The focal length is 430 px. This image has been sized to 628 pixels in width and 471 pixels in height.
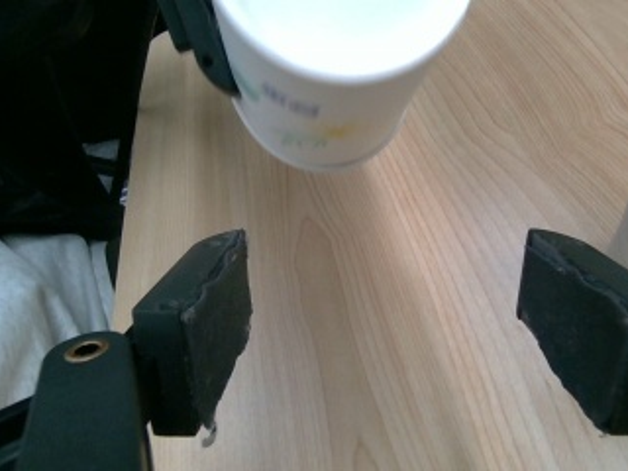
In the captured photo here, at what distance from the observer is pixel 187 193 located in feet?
1.003

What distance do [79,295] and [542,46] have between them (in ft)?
1.184

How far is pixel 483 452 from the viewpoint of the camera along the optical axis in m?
0.159

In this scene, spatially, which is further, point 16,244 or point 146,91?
point 146,91

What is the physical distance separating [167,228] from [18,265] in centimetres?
9.2

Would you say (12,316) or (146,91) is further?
(146,91)

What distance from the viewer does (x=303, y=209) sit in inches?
10.31

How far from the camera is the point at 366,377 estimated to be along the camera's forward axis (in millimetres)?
191

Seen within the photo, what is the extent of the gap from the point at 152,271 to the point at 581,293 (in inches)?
9.85

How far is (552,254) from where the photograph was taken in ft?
0.272

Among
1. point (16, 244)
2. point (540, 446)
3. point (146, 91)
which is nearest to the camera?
point (540, 446)

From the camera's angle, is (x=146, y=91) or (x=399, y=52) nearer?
(x=399, y=52)

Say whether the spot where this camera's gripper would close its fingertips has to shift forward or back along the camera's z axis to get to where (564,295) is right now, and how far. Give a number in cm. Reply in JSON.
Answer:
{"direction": "back", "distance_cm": 3.3}

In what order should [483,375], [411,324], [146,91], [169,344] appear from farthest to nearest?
[146,91] → [411,324] → [483,375] → [169,344]

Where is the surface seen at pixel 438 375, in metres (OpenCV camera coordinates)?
(0.054, 0.061, 0.180)

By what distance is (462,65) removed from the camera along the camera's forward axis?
0.948ft

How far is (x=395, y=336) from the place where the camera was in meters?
0.197

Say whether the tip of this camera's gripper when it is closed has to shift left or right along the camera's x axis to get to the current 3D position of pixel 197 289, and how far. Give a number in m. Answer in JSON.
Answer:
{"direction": "left", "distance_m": 0.038}

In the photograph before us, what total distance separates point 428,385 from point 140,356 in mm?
142

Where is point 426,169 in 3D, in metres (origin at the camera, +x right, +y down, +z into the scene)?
(0.067, -0.039, 0.247)

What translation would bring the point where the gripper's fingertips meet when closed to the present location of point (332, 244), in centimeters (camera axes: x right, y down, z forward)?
(-0.8, -0.1, 12.8)

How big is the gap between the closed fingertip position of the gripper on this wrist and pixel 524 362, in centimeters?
10.3

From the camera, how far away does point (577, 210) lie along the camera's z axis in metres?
0.201

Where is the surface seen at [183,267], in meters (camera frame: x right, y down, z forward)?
(-0.024, 0.006, 0.082)

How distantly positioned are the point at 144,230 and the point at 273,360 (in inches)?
5.64

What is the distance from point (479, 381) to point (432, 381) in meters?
0.020

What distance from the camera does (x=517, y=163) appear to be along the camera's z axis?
0.228m
